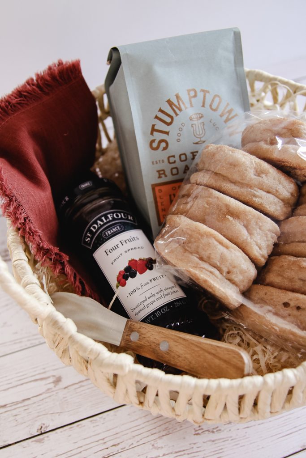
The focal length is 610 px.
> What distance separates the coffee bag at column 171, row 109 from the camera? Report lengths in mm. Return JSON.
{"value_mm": 500}
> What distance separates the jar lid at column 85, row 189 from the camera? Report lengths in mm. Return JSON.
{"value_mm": 497}
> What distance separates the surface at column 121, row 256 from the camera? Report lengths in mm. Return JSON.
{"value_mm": 463}
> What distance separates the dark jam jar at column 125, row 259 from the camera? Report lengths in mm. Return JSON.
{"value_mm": 462}
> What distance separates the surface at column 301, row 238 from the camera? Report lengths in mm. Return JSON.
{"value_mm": 422}
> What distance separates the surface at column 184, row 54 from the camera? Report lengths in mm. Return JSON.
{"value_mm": 497}
